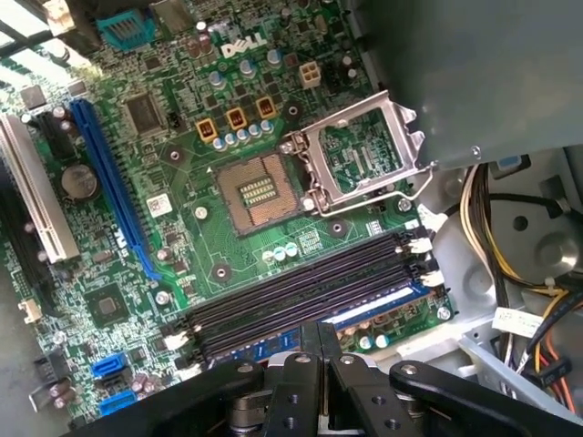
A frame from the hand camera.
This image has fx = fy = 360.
Q1. Estimate depth: the empty processor socket at 260,188. Round it.
A1. It's roughly 22 centimetres from the lens.

Q2. I'm checking: the point at 39,243 further than 30 centimetres from the camera? (yes/no)
A2. No

Q3. Distance of the point at 399,104 from the lens? Round it.
A3. Close to 21 centimetres.

Q4. Find the depth of the point at 558,317. Round it.
A4. Roughly 18 centimetres.

Q5. I'd like the distance from the camera to the point at 311,180. Round it.
A5. Around 21 centimetres.

